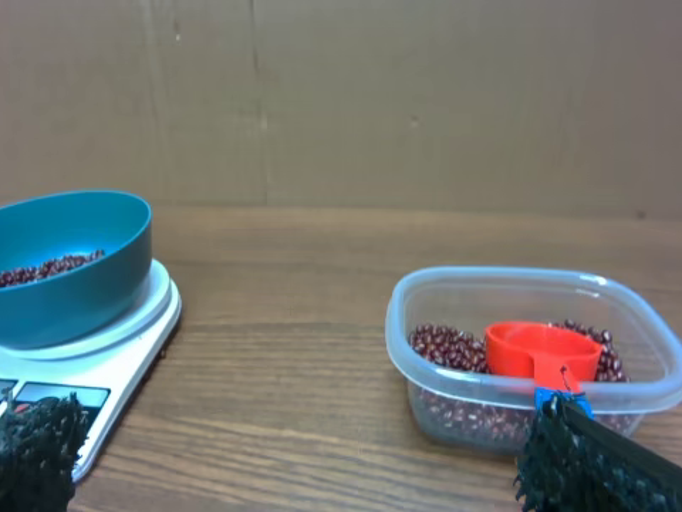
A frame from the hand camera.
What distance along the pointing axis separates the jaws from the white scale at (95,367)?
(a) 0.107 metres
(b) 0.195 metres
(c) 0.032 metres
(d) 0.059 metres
(b) 0.195 metres

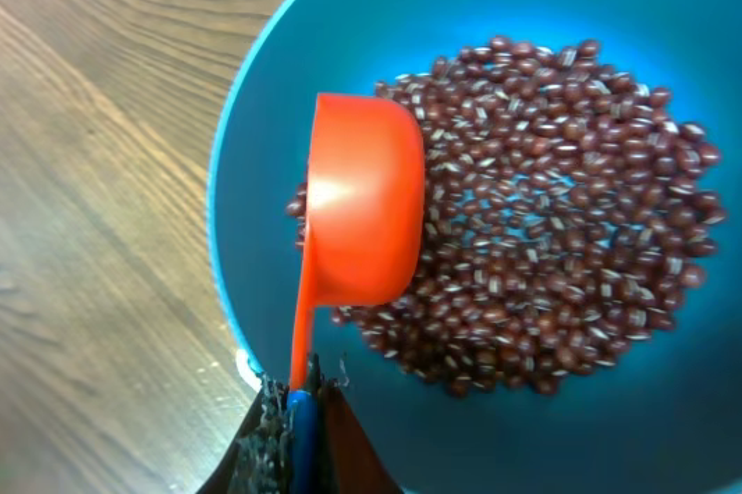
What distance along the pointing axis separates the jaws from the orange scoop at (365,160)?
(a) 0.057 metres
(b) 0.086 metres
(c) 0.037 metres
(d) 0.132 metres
(c) 0.037 metres

